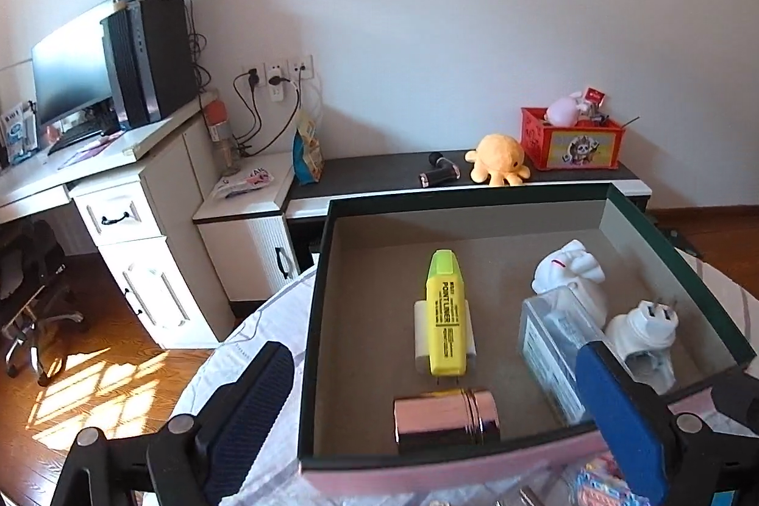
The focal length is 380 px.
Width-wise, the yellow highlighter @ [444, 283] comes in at 0.9 inches.
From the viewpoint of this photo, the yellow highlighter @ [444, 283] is 10.2 inches away.
